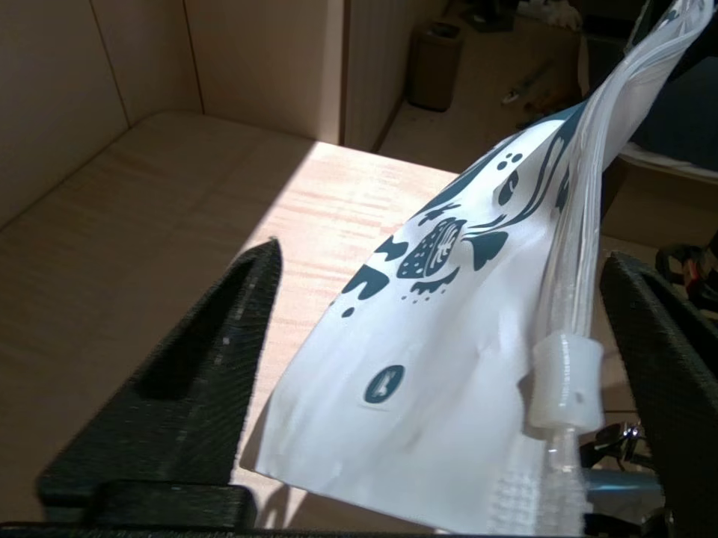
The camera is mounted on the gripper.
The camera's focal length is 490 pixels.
Q1. Estimate the distance from the camera to the spot at pixel [636, 299].
1: 6.1 cm
2: 2.4 cm
3: 3.8 cm
4: 9.8 cm
A1. 4

Q2. Estimate the distance from the camera to the spot at pixel [173, 210].
1: 50.9 cm
2: 35.8 cm
A2. 2

Q3. Estimate the distance from the camera to the spot at pixel [99, 356].
1: 12.6 cm
2: 27.0 cm
A3. 2

Q4. Estimate the distance from the camera to the spot at pixel [467, 84].
1: 118.9 cm
2: 207.7 cm
A4. 2

Q5. Estimate the distance from the camera to the spot at pixel [104, 125].
1: 39.8 cm
2: 18.8 cm
A5. 1

Q6. Estimate the distance from the camera to the spot at pixel [672, 330].
1: 8.7 cm
2: 16.5 cm
3: 59.9 cm
4: 31.5 cm
A6. 1

